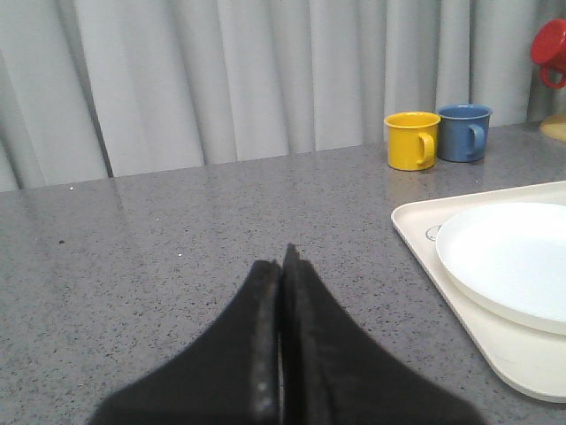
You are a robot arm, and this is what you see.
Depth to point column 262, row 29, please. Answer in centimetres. Roughly 66.8 centimetres.
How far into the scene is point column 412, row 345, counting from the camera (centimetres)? 32.8 centimetres.
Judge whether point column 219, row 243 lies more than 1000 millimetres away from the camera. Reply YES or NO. NO
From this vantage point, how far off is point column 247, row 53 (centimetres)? About 67.7 centimetres from the camera.
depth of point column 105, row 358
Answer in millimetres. Estimated at 349 millimetres.
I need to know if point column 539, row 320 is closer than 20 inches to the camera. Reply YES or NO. YES
